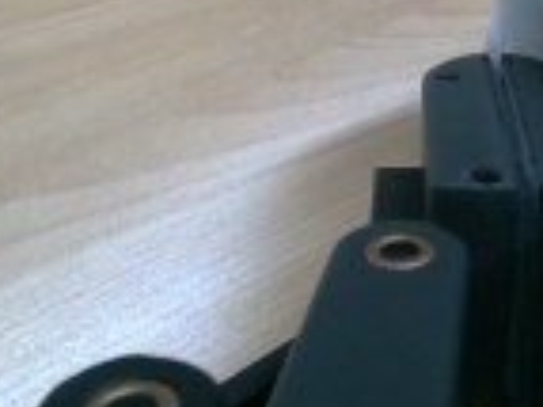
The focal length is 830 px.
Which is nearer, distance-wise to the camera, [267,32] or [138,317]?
[138,317]

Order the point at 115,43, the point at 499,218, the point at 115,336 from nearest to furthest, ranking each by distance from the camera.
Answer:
the point at 499,218
the point at 115,336
the point at 115,43

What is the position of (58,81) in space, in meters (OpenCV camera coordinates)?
(-0.059, -0.035, 0.250)

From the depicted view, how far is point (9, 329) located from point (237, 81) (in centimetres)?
9.6

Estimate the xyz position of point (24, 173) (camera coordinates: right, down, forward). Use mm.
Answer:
(-63, -9, 236)

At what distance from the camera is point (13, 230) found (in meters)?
0.23

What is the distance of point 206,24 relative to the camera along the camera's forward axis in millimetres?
270

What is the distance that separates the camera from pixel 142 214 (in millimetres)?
237

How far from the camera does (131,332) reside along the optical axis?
222 mm

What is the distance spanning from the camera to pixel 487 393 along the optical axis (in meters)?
0.09

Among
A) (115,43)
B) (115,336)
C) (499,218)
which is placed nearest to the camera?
(499,218)

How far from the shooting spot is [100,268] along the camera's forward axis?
228 millimetres

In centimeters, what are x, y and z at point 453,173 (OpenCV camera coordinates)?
(2.0, -0.3, 8.8)

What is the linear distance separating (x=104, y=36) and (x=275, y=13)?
5.5 centimetres

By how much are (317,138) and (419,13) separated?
70 mm

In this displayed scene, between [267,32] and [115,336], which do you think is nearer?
[115,336]

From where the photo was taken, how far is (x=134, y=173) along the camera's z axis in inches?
9.51

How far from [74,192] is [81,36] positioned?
0.170ft

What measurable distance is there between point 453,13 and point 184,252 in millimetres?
137

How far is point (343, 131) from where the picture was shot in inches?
10.31

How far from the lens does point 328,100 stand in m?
0.27
